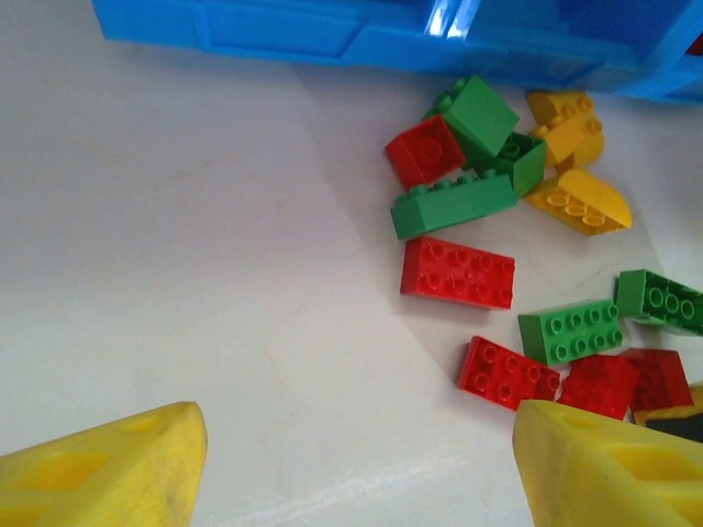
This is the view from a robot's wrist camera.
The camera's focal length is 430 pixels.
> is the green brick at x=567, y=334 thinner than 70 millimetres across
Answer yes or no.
Yes
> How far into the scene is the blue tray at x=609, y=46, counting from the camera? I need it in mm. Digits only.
251
